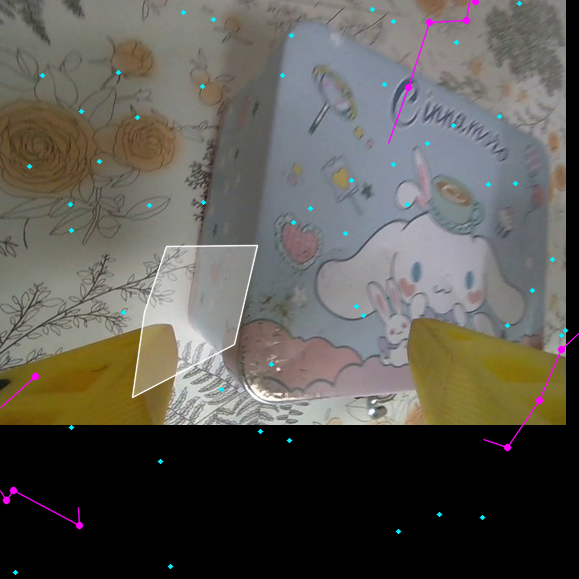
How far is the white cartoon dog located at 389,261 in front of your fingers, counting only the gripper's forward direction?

0.041 meters.

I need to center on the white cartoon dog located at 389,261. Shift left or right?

Right.

